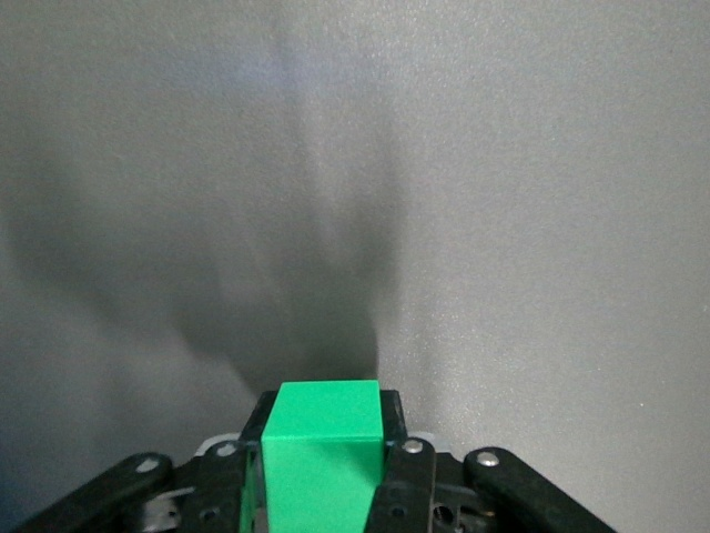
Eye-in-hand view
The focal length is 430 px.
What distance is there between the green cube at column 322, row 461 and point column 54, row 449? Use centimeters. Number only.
12.4
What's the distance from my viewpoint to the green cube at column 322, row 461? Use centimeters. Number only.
12.1
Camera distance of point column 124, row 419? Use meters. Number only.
0.170
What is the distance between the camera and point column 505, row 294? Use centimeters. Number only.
16.8
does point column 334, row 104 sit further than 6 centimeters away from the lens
yes
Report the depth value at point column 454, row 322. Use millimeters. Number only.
170
